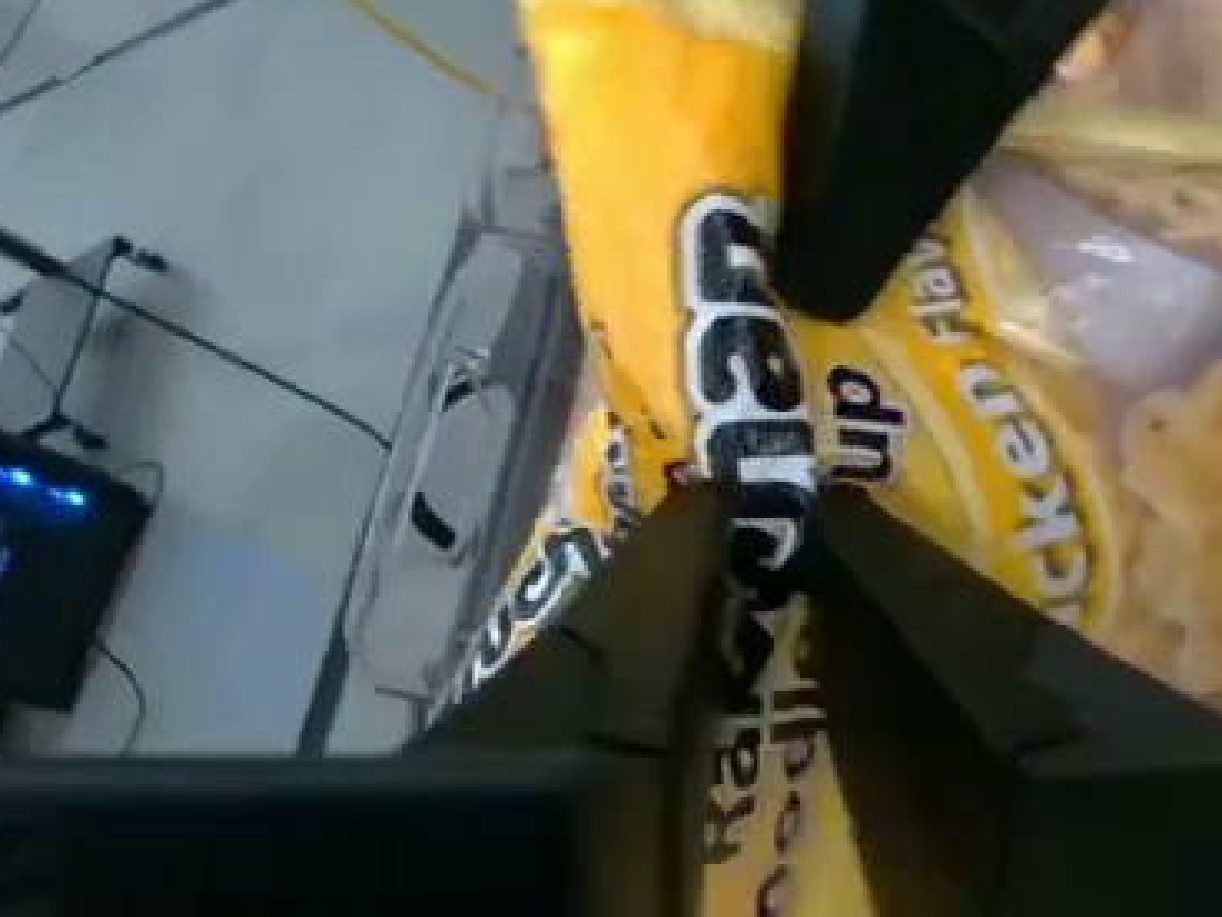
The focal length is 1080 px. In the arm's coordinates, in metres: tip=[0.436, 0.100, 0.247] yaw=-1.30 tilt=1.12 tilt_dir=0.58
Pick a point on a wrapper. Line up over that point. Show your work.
Wrapper: pixel (974, 387)
Going straight down, the gripper lands at: (748, 516)
Error right in the image: about 0.021 m
Error up in the image: about 0.017 m
Image right, in the arm's axes = (cos(yaw), sin(yaw)) = (cos(-1.30), sin(-1.30)) = (0.267, -0.964)
Image up, in the arm's axes = (-sin(yaw), cos(yaw)) = (0.964, 0.267)
Move = error right * image right + error up * image up = 0.021 * (0.267, -0.964) + 0.017 * (0.964, 0.267) = (0.022, -0.016) m
Target = tip + move = (0.436, 0.100) + (0.022, -0.016) = (0.458, 0.084) m
Length of the move = sqrt(0.022^2 + (-0.016)^2) = 0.027 m
Already lined up (within 0.02 m)? 0.027 >= 0.02, so no
